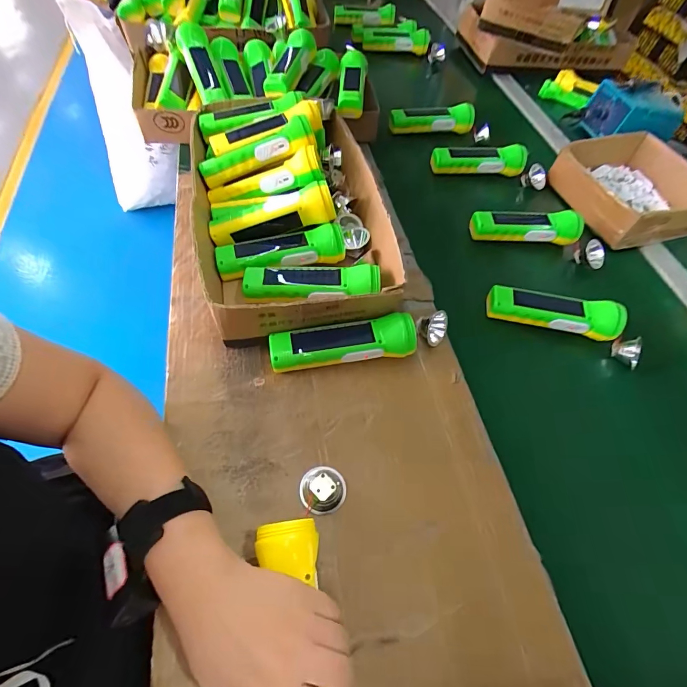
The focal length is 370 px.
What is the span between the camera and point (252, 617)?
25.5 centimetres

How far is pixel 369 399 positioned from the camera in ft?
1.35

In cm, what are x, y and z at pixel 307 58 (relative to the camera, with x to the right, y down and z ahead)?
(-6.6, -51.8, 67.1)

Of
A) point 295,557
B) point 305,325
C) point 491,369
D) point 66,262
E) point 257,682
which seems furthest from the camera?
point 66,262

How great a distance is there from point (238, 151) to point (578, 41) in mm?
917

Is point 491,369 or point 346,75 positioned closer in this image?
point 346,75

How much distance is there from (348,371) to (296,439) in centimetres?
9.9

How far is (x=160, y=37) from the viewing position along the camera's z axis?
24.96 inches

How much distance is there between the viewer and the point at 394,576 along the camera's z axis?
32.8 centimetres

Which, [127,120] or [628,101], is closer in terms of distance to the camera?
[628,101]

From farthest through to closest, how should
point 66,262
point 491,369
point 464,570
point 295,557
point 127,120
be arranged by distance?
1. point 66,262
2. point 127,120
3. point 491,369
4. point 464,570
5. point 295,557

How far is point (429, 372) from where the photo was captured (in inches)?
17.30

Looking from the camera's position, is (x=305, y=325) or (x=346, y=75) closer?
(x=305, y=325)

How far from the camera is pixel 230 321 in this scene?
0.39 metres

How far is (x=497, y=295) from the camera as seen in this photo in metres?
0.49

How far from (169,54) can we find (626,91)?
33.89 inches

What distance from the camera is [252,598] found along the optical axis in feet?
0.86

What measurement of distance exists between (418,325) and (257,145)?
328 millimetres

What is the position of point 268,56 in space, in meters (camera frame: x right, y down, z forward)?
(-0.133, -0.507, 0.654)

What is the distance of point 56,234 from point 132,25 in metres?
1.34

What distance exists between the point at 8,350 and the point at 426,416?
1.201ft

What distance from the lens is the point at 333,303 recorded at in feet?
1.27

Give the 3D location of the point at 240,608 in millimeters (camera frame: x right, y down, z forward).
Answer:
(-72, 184, 257)
